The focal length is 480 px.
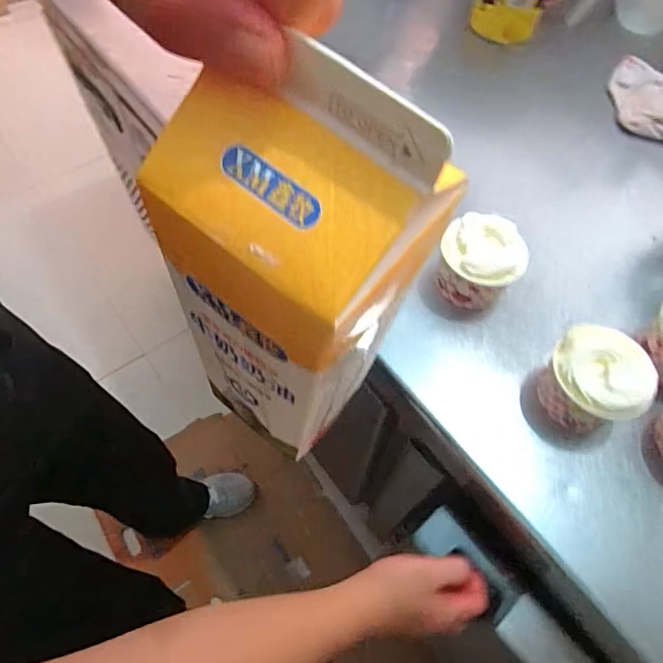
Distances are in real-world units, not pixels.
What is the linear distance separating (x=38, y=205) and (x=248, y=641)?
1705 mm

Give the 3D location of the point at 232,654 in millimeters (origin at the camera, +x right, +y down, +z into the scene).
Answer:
(-61, 199, 287)

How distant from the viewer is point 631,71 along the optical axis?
0.679m

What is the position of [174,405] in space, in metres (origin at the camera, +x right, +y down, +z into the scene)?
(-0.419, 0.199, 1.269)

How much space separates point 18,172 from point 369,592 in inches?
72.99

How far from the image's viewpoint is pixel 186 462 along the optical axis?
1.199 metres

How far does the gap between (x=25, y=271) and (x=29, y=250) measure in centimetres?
8.5

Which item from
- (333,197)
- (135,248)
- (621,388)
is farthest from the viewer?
(135,248)

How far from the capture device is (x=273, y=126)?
0.410 ft

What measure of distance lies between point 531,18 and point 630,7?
0.204 m

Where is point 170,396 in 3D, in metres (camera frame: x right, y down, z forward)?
(-0.435, 0.175, 1.287)

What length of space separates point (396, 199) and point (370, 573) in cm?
34.4

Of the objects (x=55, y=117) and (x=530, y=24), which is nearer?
(x=530, y=24)

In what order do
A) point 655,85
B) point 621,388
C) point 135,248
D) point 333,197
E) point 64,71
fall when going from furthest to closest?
point 64,71, point 135,248, point 655,85, point 621,388, point 333,197

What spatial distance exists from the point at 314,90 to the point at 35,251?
5.616ft

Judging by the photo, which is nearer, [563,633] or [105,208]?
[563,633]

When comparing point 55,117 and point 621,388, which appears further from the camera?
point 55,117

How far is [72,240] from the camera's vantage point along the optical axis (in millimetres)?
1573

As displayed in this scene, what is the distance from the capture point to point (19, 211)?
5.157 feet

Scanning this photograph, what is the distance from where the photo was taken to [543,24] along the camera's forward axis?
2.533 feet

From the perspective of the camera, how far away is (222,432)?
1.247m

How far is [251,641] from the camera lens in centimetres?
29.8

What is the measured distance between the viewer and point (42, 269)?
151.3cm
